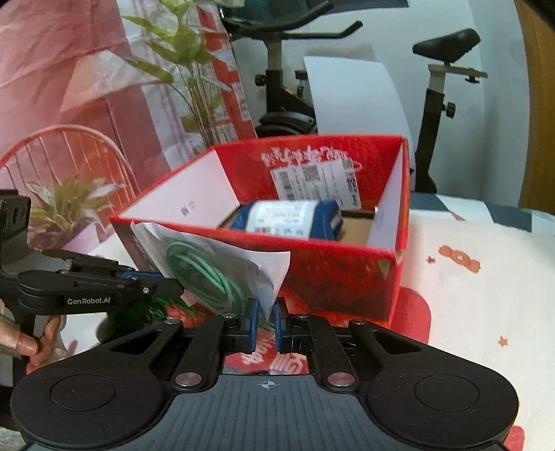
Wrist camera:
i need the depth for pixel x=252, y=108
[cm]
=> 97.6 cm, roughly.
Pixel x=184, y=236: more than 30 cm from the lens or not?
=> no
Camera distance of pixel x=353, y=116? [cm]
=> Roughly 77.6 cm.
Tell me the distance from the viewpoint to pixel x=354, y=155. [cm]
=> Somewhere near 31.7 cm.
Let me know the depth of pixel x=198, y=188. [cm]
=> Depth: 39.8 cm.
Is pixel x=444, y=119 more distant from the camera than 200 cm?
=> no
Give me the range from the camera to pixel x=438, y=70. [cm]
=> About 52.6 cm.
